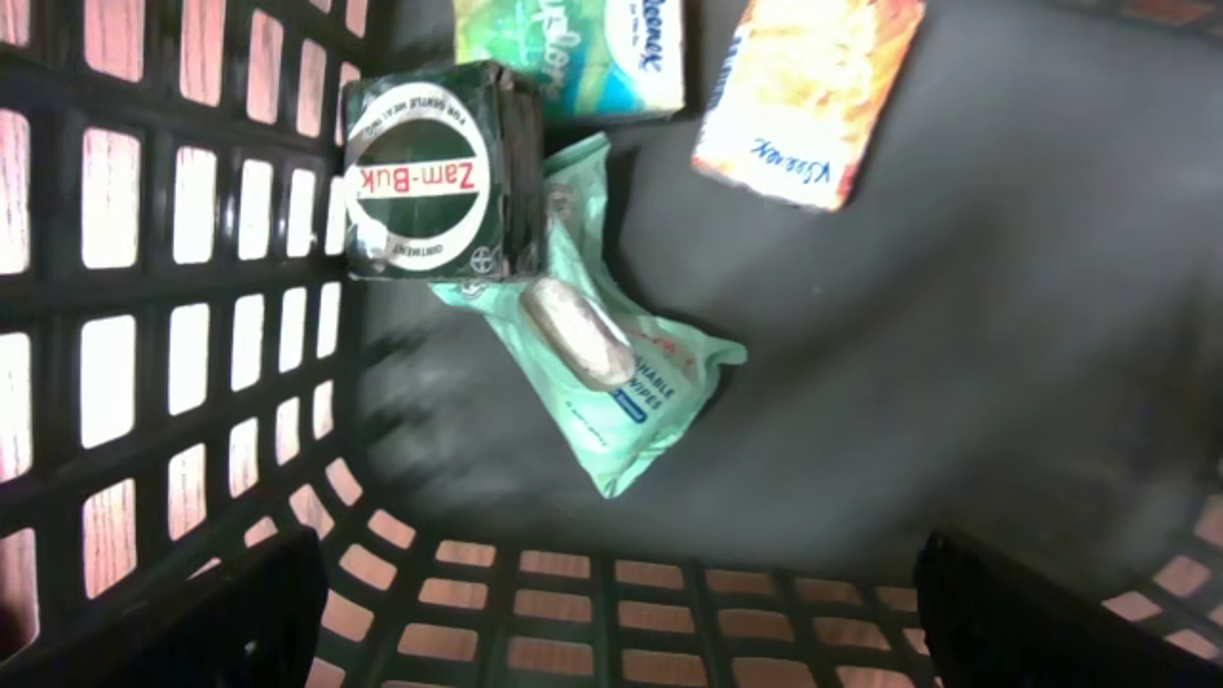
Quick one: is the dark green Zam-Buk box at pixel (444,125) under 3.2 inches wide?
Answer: Yes.
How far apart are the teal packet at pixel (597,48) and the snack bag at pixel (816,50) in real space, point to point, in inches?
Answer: 2.8 inches.
